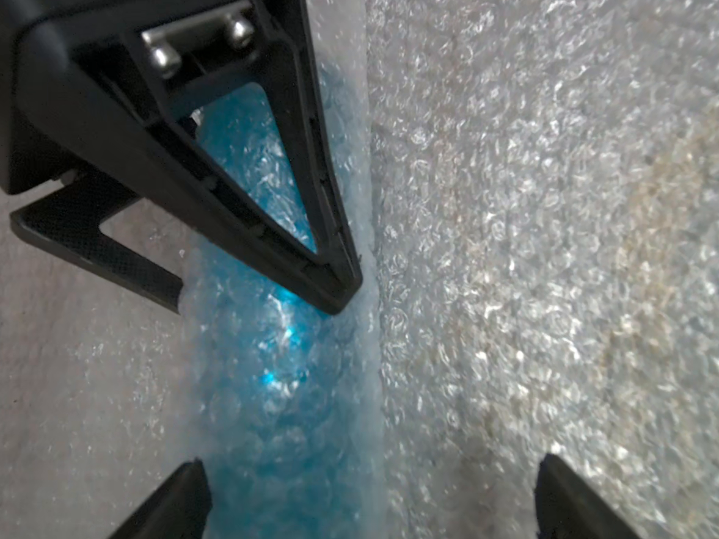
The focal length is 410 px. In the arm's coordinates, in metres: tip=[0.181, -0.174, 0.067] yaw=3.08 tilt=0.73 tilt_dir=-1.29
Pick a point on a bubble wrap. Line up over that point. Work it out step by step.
Bubble wrap: pixel (587, 248)
Spot straight below the gripper: (414, 424)
Error right in the picture ≈ 0.062 m
Error up in the picture ≈ 0.056 m
Picture right, in the arm's axes = (cos(yaw), sin(yaw)) = (cos(3.08), sin(3.08)) = (-0.998, 0.062)
Picture up, in the arm's axes = (-sin(yaw), cos(yaw)) = (-0.062, -0.998)
Move = error right * picture right + error up * picture up = 0.062 * (-0.998, 0.062) + 0.056 * (-0.062, -0.998) = (-0.065, -0.052) m
New position = tip + move = (0.181, -0.174) + (-0.065, -0.052) = (0.116, -0.226) m
Distance to move = sqrt((-0.065)^2 + (-0.052)^2) = 0.083 m
Lined up before the move (within 0.02 m)? 0.083 >= 0.02, so no
